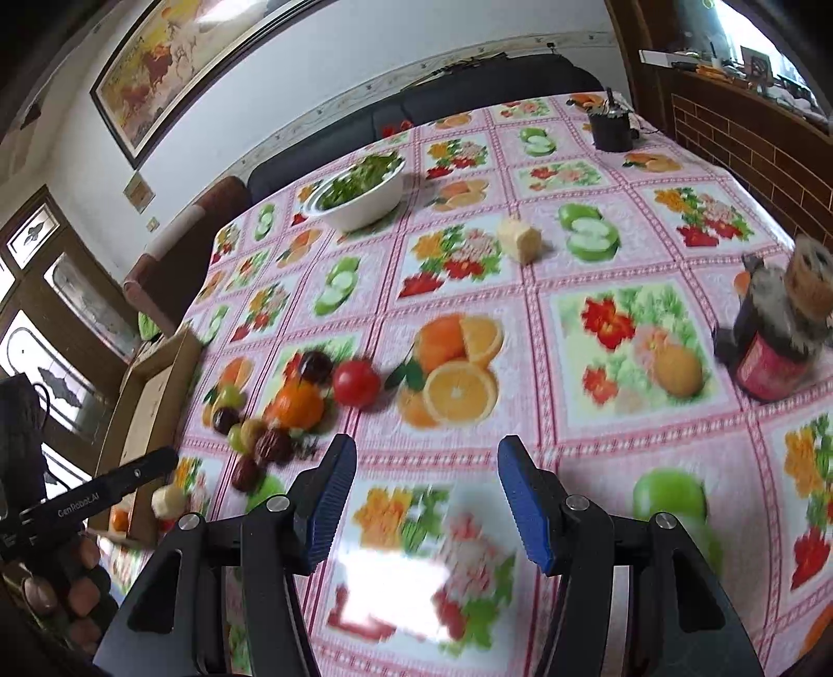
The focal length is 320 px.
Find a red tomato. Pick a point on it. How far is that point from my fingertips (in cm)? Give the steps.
Where the fingertips would meet: at (427, 446), depth ≈ 12.9 cm
Red tomato: at (357, 384), depth ≈ 19.8 cm
Forward = object depth - fingertip depth = 19.8 - 12.9 = 6.9 cm
Right of the fingertips ≈ -4.3 cm
Down from the fingertips ≈ -2.0 cm
Straight-line distance = √(forward² + right² + down²) = √(6.9² + (-4.3)² + (-2.0)²) = 8.4 cm
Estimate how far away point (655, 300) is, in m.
0.17
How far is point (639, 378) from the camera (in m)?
0.15
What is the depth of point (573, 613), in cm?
4.0
